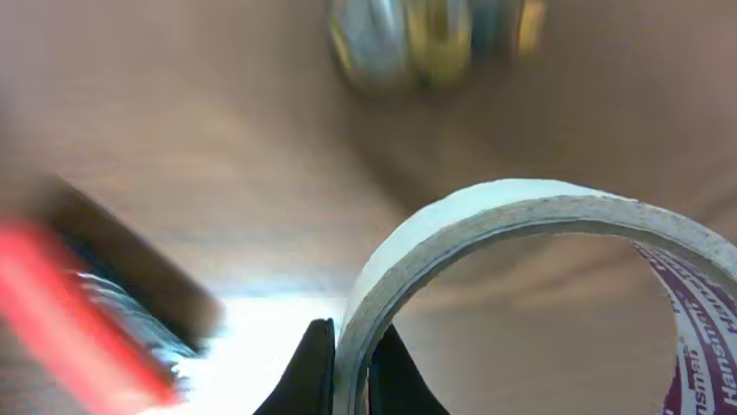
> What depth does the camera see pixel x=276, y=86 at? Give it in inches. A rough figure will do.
7 inches
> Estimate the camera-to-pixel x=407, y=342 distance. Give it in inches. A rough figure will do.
8 inches
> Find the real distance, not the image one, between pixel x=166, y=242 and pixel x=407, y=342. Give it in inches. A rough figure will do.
5 inches
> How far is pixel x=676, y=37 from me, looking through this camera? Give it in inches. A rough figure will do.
8 inches
